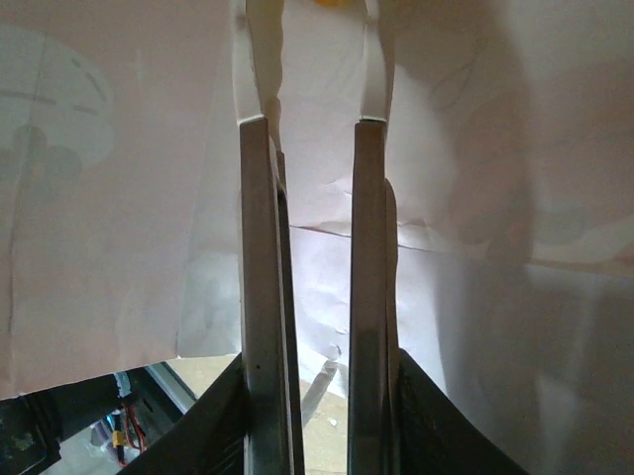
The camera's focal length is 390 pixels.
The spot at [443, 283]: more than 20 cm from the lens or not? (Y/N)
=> N
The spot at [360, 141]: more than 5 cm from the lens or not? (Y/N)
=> Y
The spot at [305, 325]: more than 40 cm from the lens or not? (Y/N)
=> N
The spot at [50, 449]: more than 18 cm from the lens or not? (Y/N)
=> Y
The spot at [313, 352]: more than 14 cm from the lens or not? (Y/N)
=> Y
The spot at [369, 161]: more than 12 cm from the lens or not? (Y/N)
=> N
